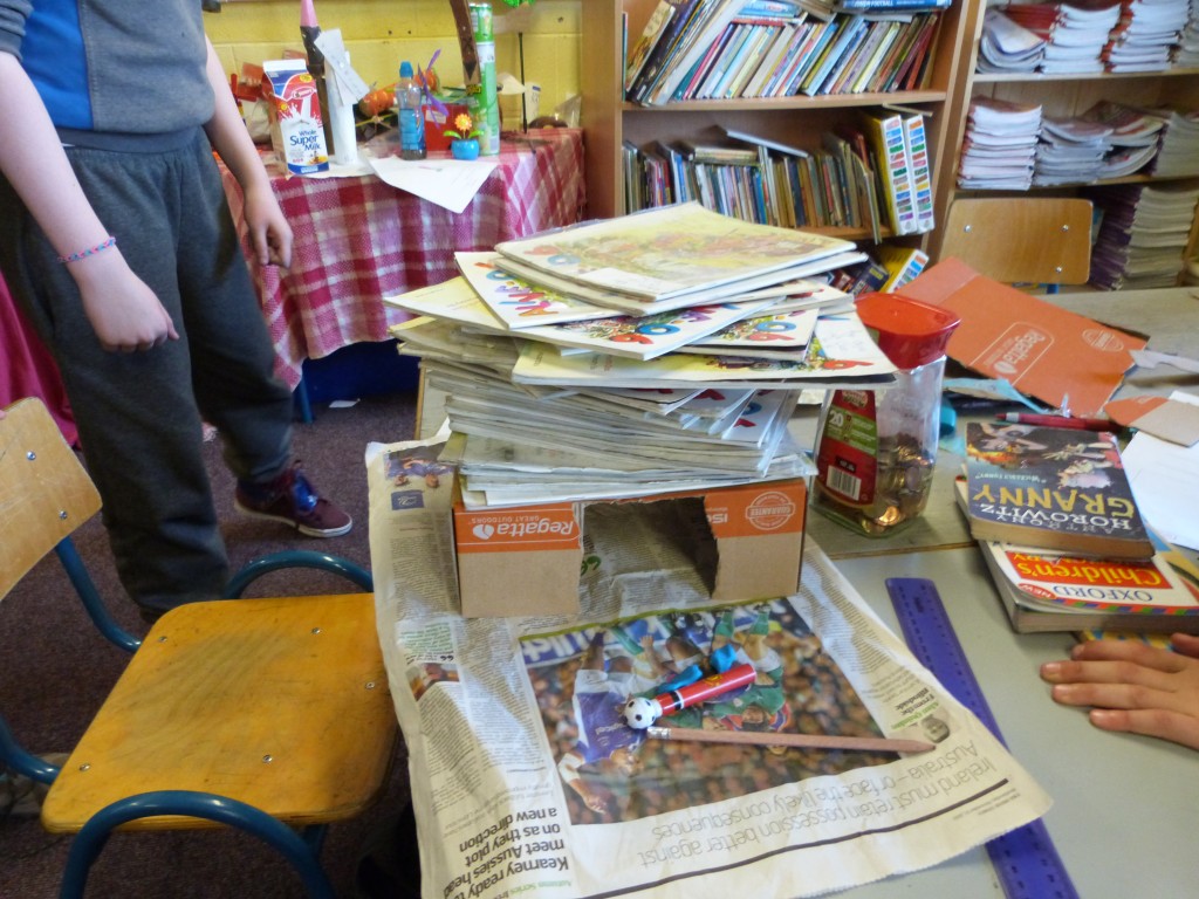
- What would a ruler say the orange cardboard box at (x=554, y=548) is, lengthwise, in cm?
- About 26 cm.
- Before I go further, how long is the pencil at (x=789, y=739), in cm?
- About 19 cm.
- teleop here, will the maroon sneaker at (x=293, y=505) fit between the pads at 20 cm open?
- Yep.
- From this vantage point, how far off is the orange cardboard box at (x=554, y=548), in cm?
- About 79 cm.
